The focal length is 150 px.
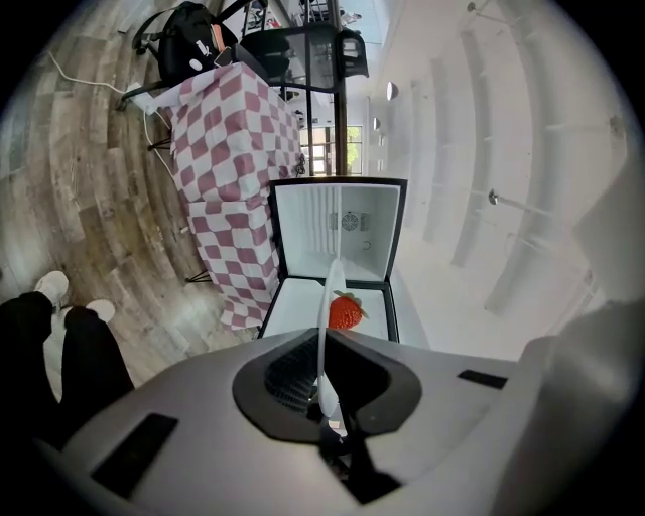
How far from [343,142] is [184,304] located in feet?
5.070

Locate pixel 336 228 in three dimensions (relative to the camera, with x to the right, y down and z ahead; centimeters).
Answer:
(7.2, -14.0, 74.5)

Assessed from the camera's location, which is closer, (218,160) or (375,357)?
(375,357)

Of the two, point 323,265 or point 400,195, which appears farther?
point 323,265

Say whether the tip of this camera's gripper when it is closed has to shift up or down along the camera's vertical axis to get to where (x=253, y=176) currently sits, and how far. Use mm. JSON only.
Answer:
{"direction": "up", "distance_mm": 307}

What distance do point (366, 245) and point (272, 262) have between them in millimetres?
465

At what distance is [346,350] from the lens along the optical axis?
0.080 m

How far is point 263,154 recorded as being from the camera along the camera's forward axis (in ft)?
1.511

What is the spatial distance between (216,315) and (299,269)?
1037 mm

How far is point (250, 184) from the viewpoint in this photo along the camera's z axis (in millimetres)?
422

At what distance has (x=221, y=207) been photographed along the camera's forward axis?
0.440 meters

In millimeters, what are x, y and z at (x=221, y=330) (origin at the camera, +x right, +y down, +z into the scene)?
(-925, 682, 1177)

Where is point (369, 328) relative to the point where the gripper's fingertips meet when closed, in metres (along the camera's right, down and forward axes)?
(0.149, 0.183, 0.351)

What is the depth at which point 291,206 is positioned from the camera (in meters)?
0.629

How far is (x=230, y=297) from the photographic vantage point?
0.691m

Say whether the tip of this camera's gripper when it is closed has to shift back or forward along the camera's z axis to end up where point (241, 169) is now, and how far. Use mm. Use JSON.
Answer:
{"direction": "forward", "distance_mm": 281}

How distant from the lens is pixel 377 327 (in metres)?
0.461

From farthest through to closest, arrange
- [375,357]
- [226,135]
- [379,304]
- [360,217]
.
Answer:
[360,217]
[379,304]
[226,135]
[375,357]

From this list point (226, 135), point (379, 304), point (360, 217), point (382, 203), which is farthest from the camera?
point (360, 217)

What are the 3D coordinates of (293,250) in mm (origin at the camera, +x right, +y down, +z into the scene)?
(-127, -27, 690)

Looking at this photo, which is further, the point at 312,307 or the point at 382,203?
the point at 382,203

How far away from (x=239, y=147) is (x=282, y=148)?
0.987 ft

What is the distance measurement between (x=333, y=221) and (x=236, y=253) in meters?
0.456

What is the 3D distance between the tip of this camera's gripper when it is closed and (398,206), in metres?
0.476

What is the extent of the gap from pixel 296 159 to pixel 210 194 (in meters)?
0.554

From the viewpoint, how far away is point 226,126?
12.88 inches

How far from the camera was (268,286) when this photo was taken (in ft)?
1.927
